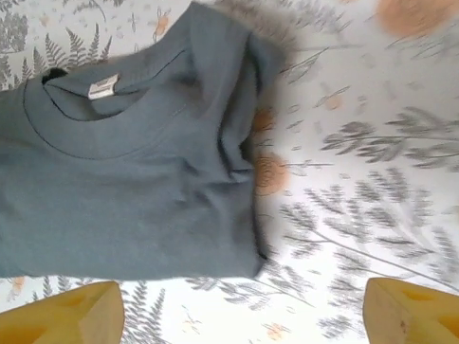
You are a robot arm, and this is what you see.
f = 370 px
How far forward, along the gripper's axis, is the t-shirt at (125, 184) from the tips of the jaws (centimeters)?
13.6 centimeters
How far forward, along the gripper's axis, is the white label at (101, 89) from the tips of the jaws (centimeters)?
20.4 centimeters
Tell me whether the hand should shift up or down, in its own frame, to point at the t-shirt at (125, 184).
down
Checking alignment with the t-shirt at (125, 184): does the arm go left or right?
left
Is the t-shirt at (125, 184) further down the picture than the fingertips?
no
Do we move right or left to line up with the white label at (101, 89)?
left
